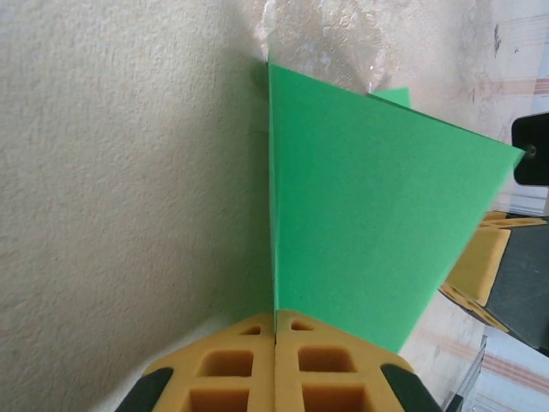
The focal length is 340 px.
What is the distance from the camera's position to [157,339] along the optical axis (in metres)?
0.090

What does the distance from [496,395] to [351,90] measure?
77.1 cm

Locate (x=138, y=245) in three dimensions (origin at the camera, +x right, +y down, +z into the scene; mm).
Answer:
(-32, 10, 81)

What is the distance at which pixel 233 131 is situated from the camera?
9.7 centimetres

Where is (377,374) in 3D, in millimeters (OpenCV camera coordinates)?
(19, 31, 60)

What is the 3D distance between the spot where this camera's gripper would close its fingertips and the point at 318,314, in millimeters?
29

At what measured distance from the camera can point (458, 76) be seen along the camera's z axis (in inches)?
9.42

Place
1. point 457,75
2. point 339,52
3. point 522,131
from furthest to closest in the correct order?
point 457,75, point 522,131, point 339,52

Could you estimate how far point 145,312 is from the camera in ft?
0.281

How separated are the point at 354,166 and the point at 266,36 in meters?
0.048

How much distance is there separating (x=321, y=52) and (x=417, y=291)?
0.094 metres

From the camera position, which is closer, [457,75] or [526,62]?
[457,75]

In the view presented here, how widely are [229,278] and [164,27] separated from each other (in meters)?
0.071

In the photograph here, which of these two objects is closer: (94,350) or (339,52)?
(94,350)

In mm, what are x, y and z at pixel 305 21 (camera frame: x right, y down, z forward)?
(12, -61, 111)

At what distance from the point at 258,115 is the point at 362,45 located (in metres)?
0.068

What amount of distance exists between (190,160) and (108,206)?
2.4cm

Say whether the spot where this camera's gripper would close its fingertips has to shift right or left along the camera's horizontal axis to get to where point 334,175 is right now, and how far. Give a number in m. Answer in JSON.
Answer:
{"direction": "right", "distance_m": 0.019}

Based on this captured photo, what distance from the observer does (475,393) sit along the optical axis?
664mm

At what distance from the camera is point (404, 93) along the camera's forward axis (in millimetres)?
175

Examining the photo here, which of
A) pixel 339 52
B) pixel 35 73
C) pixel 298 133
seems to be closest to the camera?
pixel 35 73

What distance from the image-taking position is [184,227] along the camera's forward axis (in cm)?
9.0

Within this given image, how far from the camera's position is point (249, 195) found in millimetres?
106

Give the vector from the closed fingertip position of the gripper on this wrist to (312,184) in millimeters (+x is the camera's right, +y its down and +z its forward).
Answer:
(12, -40, 12)

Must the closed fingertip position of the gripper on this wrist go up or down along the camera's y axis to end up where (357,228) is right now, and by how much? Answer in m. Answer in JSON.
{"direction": "up", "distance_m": 0.026}

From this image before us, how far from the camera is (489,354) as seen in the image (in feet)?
2.123

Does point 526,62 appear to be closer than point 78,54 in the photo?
No
